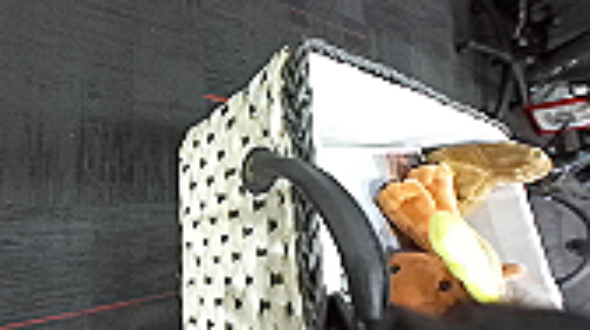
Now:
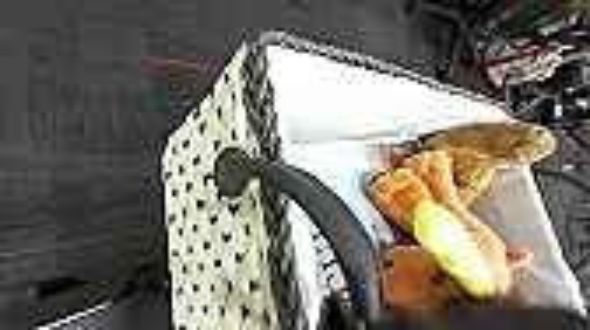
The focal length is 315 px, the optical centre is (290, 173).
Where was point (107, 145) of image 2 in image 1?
[154, 192]
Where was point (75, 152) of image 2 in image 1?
[120, 200]
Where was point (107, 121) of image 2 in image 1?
[156, 165]
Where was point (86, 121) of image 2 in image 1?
[135, 164]
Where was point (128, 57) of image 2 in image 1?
[183, 95]
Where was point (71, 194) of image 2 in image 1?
[113, 249]
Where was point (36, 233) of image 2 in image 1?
[71, 295]
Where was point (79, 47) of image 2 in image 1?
[134, 83]
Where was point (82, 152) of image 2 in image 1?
[128, 200]
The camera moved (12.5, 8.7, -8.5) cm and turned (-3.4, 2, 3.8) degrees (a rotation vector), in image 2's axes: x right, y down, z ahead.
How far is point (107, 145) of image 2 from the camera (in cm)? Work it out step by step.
Same point in image 1: (154, 192)
Lens distortion: small
With the camera's turn undone = (154, 192) rotated by (3.4, -2, -3.8) degrees = (142, 183)
Parallax in y = 183 − 145 = 38 px
Pixels from centre = 183 − 173 = 10 px
Depth = (focal length × move down − pixels from centre × move ahead) / parallax = (315 × 8.7 − 10 × (-8.5)) / 38 = (2740.5 − (-85)) / 38 = 2825.5 / 38 = 74.4 cm
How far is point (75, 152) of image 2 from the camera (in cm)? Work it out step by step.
Same point in image 1: (120, 200)
Lens distortion: small
With the camera's turn undone = (120, 200) rotated by (3.4, -2, -3.8) degrees = (108, 193)
Parallax in y = 193 − 152 = 41 px
Pixels from centre = 193 − 173 = 20 px
Depth = (focal length × move down − pixels from centre × move ahead) / parallax = (315 × 8.7 − 20 × (-8.5)) / 41 = (2740.5 − (-170)) / 41 = 2910.5 / 41 = 71.0 cm
